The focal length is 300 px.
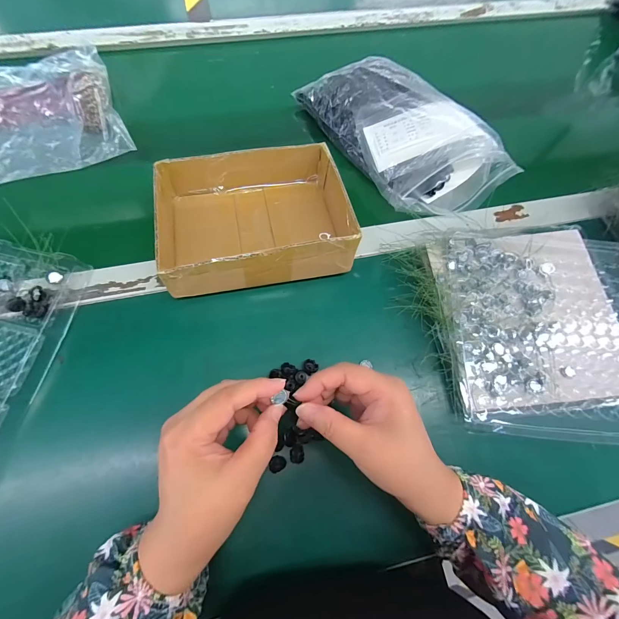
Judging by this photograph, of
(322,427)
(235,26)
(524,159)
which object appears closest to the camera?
(322,427)

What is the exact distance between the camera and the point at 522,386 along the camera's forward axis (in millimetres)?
304

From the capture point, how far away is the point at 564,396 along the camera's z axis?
0.31 m

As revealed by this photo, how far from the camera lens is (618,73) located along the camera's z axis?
0.63m

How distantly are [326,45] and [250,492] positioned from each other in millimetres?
686

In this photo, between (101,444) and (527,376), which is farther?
(527,376)

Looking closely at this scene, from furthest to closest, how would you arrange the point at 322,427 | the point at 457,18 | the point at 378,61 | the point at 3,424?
the point at 457,18
the point at 378,61
the point at 3,424
the point at 322,427

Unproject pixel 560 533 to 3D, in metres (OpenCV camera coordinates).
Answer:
(0.189, 0.170, 0.240)

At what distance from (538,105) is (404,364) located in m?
0.95

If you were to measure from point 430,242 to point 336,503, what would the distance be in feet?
0.99

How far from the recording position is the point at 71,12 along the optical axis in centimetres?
107.2

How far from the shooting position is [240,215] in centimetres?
37.6

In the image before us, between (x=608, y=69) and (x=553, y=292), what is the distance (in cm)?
63.6

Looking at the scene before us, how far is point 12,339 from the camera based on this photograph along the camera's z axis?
0.964 feet

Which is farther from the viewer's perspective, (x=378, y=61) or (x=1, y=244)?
(x=378, y=61)

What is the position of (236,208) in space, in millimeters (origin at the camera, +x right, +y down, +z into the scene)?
(-95, -129, 380)

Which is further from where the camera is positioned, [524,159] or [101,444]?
[524,159]

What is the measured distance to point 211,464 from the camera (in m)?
0.18

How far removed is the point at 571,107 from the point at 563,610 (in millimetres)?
1033

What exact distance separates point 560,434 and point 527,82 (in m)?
0.95

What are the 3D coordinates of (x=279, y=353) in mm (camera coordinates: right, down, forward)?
(-34, 48, 324)

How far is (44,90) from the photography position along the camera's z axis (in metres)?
0.41

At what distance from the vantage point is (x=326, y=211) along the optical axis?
0.39 metres
